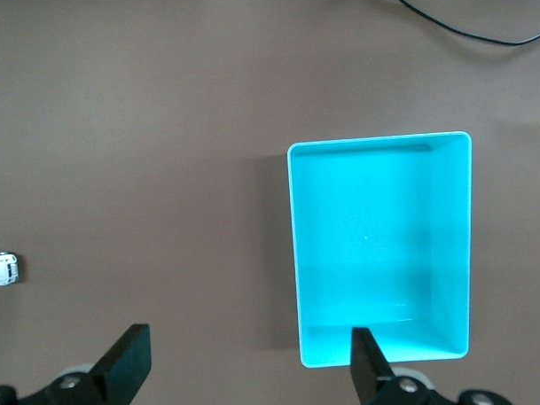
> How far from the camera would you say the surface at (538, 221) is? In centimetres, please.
55.1 centimetres.
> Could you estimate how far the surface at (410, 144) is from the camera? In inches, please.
21.2 inches.
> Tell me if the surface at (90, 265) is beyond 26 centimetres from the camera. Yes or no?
Yes.
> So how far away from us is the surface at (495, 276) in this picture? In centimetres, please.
56.4 centimetres.
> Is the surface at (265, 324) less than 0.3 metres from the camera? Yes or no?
No.
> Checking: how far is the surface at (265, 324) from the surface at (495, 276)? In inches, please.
15.6 inches.
